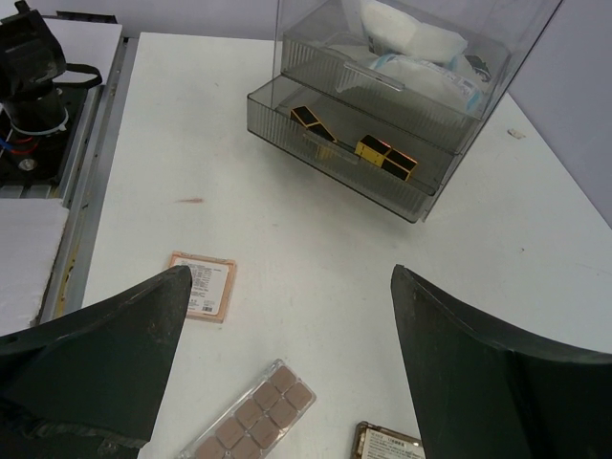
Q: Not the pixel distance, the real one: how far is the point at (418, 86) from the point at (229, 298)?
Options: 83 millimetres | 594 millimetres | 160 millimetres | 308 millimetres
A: 308 millimetres
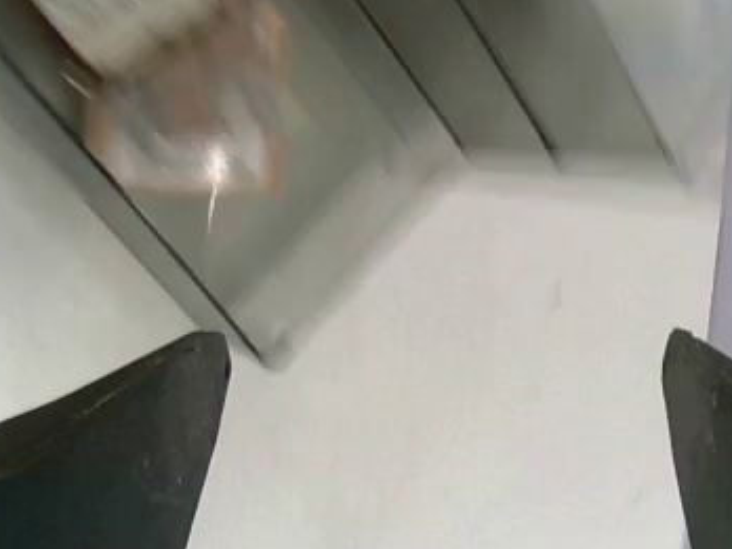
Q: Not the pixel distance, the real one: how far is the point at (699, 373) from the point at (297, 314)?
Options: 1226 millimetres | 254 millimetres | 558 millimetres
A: 254 millimetres
